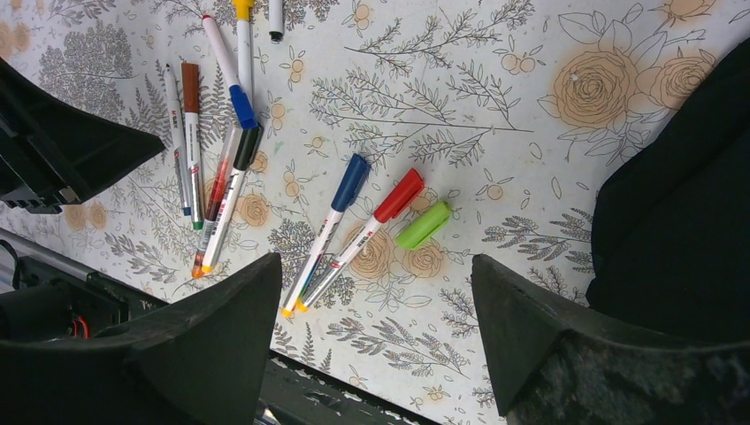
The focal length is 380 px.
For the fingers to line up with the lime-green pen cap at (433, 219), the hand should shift 4cm to the right.
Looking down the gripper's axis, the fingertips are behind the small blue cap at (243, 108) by 16cm.
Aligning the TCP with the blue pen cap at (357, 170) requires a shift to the left.
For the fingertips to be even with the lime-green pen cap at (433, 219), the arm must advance 7cm.
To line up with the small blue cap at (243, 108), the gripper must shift left.
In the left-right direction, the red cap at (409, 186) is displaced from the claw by 2cm to the right.
